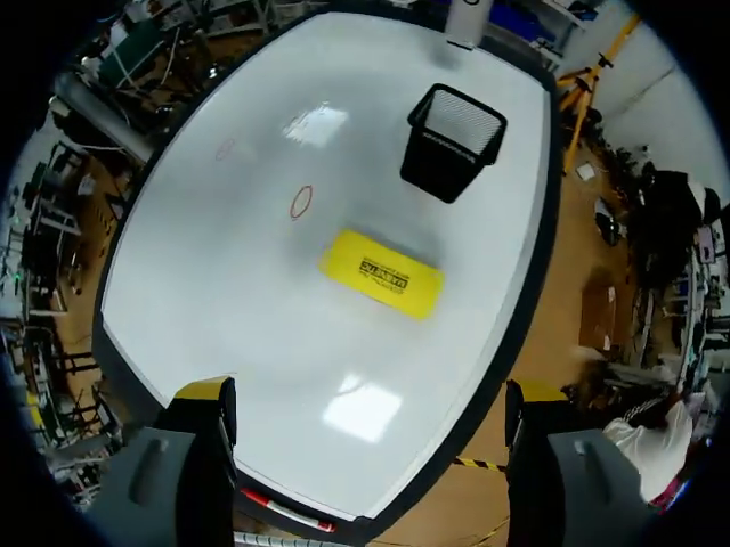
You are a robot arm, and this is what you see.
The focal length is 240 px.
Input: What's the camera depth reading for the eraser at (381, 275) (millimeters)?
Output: Estimated at 219 millimeters.
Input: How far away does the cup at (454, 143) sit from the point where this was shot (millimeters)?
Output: About 159 millimeters from the camera.
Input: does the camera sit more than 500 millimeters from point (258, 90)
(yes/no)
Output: No.
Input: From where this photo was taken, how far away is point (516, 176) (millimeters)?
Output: Close to 262 millimeters.
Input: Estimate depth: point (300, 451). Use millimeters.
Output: The depth is 224 millimeters.
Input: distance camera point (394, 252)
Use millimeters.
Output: Roughly 221 millimeters from the viewpoint.
